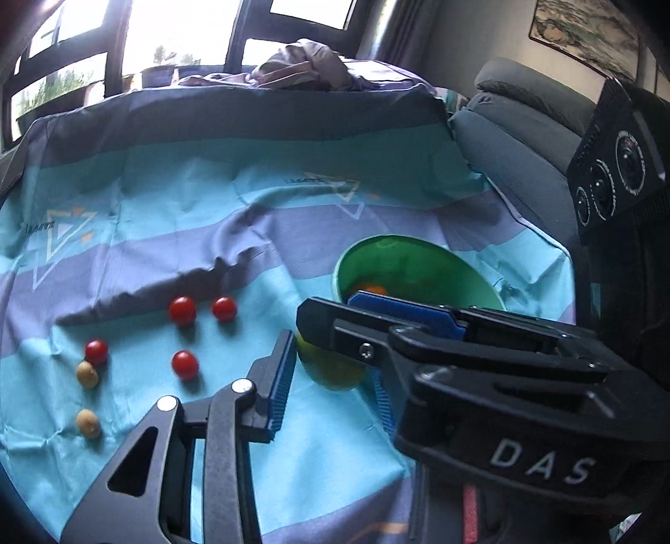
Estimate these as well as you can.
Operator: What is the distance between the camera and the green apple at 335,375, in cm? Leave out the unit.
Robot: 11
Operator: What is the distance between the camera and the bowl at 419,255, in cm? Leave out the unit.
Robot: 33
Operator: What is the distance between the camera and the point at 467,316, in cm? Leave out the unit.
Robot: 11
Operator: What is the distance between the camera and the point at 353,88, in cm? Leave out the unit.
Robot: 53
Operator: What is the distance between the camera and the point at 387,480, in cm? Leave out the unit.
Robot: 15
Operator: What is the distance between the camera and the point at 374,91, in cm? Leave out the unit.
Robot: 51
